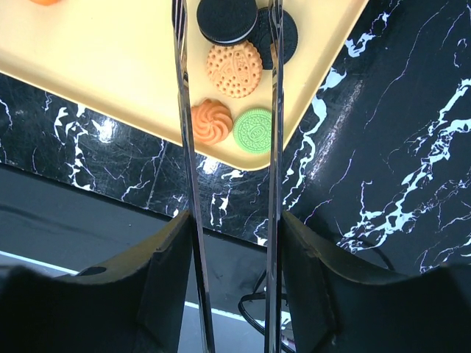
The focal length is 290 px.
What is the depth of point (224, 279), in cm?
36.9
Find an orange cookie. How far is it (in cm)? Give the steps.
Pixel: (234, 68)
Opposite edges: (208, 74), (262, 67)
Apparent span = √((262 − 208)² + (74 − 67)²) = 54 px
True span ≈ 4.7 cm
Distance from the camera = focal length × true span / apparent span = 290 × 4.7 / 54 = 25.2 cm
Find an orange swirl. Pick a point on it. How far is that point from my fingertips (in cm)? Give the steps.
Where the fingertips would meet: at (235, 217), depth ≈ 14.9 cm
Orange swirl: at (211, 118), depth ≈ 25.7 cm
Ahead = object depth − fingertip depth = 25.7 − 14.9 = 10.8 cm
Right of the fingertips ≈ -2.2 cm
Down from the fingertips ≈ -7.4 cm
Distance = √(ahead² + right² + down²) = √(10.8² + (-2.2)² + (-7.4)²) = 13.3 cm
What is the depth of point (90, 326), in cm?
5.3
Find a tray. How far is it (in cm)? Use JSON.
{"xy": [100, 54], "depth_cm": 24.5}
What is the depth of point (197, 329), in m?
0.42
